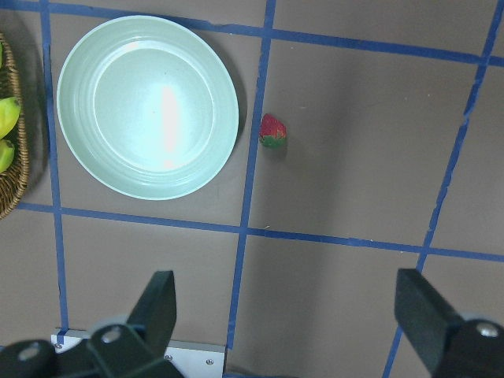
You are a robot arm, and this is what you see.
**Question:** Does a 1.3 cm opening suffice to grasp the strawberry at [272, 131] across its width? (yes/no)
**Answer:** no

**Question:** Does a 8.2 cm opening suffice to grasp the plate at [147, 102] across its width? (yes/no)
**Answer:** no

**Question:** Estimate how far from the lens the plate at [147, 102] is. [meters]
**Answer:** 0.414 m

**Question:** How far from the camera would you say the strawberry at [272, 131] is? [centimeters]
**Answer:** 40.0 cm

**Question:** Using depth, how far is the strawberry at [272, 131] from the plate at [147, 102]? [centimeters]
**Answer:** 14.4 cm

